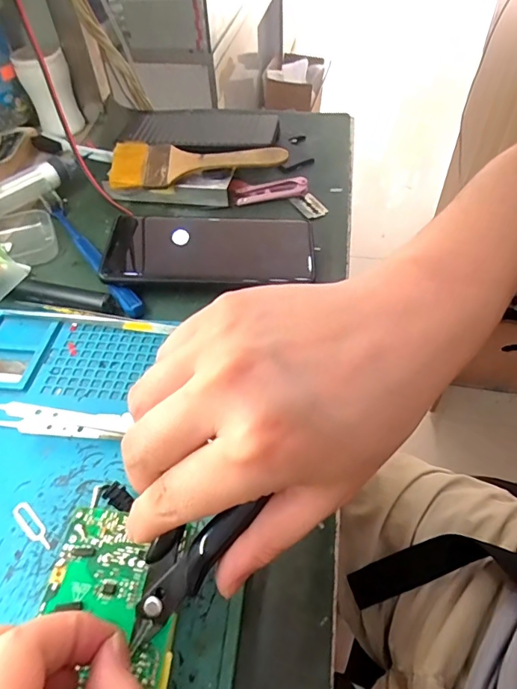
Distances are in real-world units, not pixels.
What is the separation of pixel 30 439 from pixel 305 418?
0.209 m

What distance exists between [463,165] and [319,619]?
1.061 m

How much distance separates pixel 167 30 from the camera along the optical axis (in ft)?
3.346

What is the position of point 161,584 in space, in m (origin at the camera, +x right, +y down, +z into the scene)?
(-0.039, 0.097, 0.184)

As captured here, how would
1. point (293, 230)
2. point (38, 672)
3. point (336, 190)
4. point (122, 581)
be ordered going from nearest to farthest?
1. point (38, 672)
2. point (122, 581)
3. point (293, 230)
4. point (336, 190)

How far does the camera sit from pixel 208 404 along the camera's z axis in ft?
0.484

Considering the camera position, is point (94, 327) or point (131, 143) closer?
point (94, 327)

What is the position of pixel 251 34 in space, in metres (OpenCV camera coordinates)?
(-0.031, -1.334, 1.952)

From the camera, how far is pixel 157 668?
7.16 inches

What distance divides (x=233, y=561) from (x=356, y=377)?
89 millimetres

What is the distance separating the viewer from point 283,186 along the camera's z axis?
43.3 centimetres

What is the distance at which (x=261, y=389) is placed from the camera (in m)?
0.143

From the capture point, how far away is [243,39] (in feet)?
6.549

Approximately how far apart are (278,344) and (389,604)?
0.393 metres

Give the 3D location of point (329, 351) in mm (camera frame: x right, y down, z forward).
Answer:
(24, 2, 155)

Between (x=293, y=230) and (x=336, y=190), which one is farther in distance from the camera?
(x=336, y=190)

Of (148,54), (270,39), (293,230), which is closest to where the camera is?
(293,230)

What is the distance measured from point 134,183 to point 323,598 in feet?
1.188

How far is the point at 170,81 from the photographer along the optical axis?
1001mm

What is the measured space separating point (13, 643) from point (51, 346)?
0.727ft

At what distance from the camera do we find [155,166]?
0.423 meters

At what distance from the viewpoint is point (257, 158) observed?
42.2 cm

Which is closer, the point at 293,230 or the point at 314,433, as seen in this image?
the point at 314,433
